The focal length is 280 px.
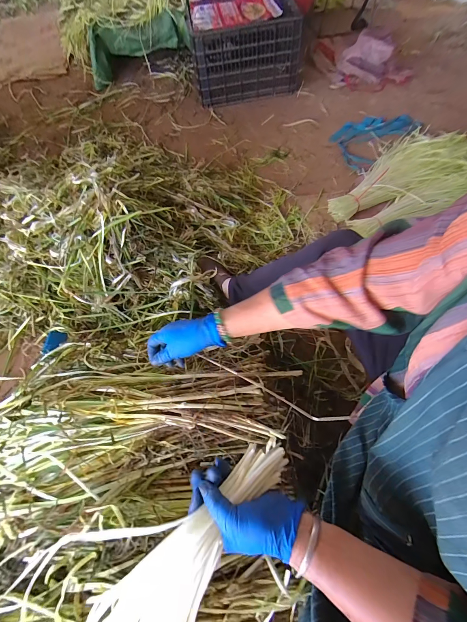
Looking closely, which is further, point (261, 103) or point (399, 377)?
point (261, 103)

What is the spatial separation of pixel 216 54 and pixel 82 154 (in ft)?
2.445

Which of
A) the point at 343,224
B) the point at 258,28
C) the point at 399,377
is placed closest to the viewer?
the point at 399,377

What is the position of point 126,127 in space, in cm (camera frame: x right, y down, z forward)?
(-49.3, -84.9, 129.6)

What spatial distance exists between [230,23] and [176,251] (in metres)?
1.057

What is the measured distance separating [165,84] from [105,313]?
1.316 meters

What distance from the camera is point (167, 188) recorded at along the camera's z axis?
3.066ft

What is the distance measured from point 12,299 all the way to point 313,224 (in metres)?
0.980

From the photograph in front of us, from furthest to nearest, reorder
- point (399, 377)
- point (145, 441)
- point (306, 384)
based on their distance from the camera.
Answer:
1. point (306, 384)
2. point (145, 441)
3. point (399, 377)

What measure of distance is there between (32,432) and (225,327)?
36.4 cm

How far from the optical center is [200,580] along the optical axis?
295mm

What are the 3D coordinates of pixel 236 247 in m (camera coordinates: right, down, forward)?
(0.009, -0.216, 0.950)

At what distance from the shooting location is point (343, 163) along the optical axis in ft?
3.699

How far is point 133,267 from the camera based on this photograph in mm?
837

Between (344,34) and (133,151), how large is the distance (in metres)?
1.419

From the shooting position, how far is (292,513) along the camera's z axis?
315mm

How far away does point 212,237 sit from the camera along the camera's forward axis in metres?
0.921

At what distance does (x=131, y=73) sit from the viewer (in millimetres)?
1471

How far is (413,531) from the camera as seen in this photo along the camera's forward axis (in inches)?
12.83

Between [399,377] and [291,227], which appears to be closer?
[399,377]

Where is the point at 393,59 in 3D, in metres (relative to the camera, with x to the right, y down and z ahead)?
(0.791, -1.247, 1.393)

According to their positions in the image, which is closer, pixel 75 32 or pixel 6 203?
pixel 6 203

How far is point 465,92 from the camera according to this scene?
1.255 metres
